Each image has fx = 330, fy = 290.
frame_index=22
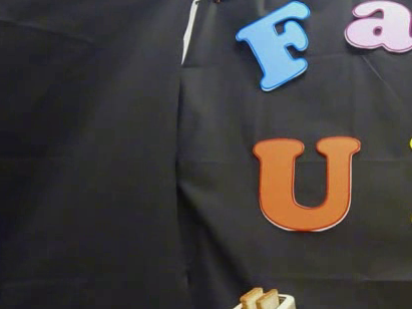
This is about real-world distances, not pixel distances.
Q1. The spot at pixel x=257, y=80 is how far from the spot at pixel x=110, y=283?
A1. 782 millimeters

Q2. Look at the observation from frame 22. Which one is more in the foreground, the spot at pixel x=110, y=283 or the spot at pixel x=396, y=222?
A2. The spot at pixel x=396, y=222

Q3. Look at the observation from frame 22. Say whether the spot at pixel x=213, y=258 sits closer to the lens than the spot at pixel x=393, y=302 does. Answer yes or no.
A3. No

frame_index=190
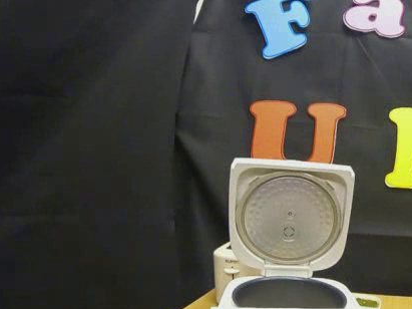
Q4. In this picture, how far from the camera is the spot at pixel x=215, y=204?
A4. 1026 millimeters

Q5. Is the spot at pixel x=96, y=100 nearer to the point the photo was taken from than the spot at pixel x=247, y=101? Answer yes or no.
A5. Yes

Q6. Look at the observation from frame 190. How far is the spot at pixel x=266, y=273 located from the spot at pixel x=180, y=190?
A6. 566 millimeters

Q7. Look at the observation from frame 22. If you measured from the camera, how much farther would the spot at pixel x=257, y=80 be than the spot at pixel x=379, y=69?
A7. 195 millimeters

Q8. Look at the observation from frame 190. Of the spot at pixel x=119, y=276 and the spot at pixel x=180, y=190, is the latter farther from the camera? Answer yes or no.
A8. Yes

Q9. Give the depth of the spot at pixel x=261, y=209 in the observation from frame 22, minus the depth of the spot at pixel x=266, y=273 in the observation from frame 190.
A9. 305 millimeters

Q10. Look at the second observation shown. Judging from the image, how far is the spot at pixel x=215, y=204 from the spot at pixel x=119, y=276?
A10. 405 millimeters

